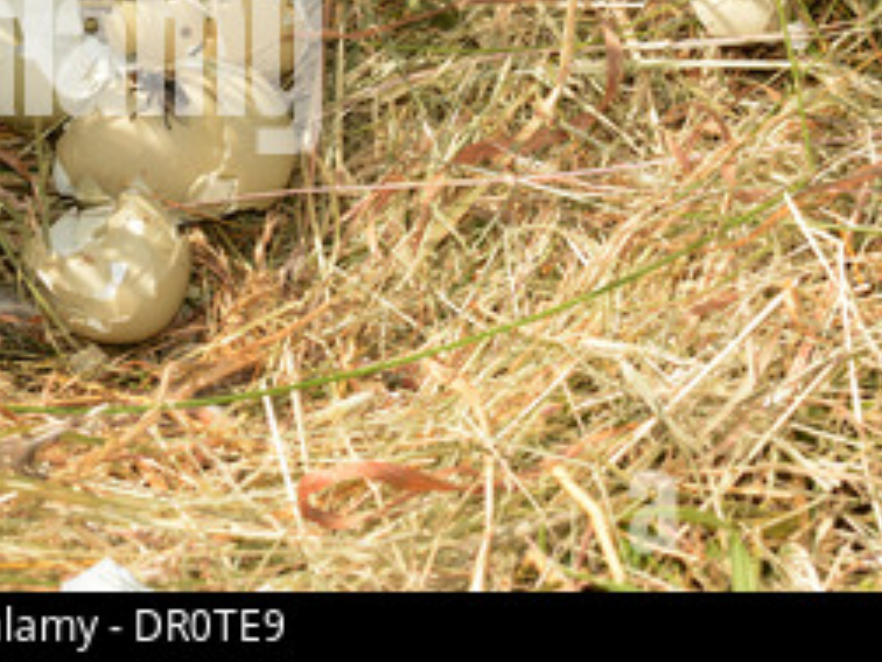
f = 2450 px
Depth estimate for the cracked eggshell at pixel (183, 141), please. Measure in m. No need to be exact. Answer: Depth: 0.58 m.
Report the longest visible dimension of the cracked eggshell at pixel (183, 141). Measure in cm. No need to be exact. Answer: I'd say 6 cm.
